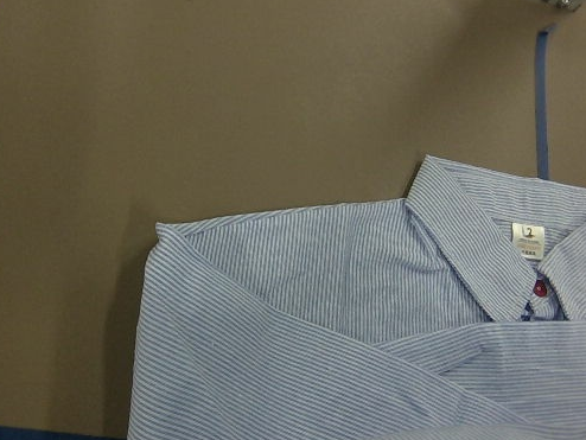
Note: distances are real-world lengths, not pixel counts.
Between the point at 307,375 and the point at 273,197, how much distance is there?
11.1cm

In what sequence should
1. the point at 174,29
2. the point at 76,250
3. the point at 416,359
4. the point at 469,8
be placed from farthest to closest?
the point at 469,8 → the point at 174,29 → the point at 416,359 → the point at 76,250

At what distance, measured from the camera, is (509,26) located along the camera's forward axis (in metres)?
0.454

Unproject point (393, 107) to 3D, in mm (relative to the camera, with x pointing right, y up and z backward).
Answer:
(71, 80, -398)

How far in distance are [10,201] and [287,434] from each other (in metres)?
0.203

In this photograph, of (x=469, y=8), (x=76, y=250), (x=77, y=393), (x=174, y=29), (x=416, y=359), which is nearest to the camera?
(x=77, y=393)

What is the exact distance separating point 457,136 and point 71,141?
0.263m

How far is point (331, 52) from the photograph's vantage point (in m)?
0.397

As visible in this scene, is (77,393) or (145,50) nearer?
(77,393)

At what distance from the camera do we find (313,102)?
0.380 meters

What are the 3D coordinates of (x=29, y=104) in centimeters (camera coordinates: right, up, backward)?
(-15.6, 6.8, -32.1)

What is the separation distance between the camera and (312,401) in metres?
0.315

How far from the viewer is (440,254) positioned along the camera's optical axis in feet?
1.217

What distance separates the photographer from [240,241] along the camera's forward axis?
13.16 inches

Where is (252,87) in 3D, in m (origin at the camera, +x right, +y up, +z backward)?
(-0.027, 0.088, -0.369)

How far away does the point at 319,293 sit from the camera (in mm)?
339

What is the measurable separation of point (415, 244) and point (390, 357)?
0.077 meters

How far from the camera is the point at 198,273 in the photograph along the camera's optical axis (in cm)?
31.6

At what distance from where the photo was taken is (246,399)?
0.300 metres

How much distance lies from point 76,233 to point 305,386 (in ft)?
0.516

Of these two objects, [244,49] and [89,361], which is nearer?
[89,361]

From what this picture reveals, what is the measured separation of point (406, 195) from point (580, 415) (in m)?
0.182

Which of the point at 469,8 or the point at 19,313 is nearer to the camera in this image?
the point at 19,313
